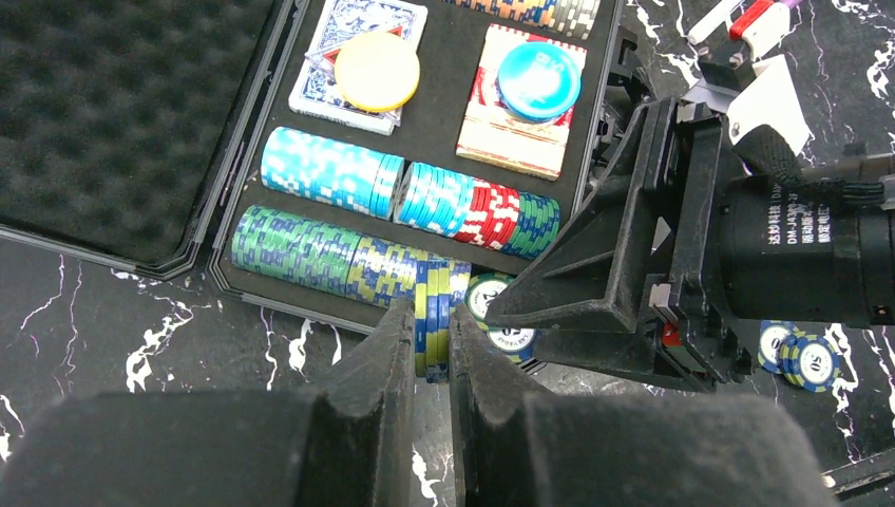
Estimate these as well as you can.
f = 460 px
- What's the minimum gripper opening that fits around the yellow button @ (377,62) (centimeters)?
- 4.9 cm
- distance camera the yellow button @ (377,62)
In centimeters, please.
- 26.8 cm
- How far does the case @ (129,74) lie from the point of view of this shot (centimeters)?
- 25.9 cm
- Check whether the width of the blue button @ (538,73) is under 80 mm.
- yes
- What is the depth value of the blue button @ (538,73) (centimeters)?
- 27.0 cm
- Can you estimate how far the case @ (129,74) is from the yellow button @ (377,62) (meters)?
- 0.142 m
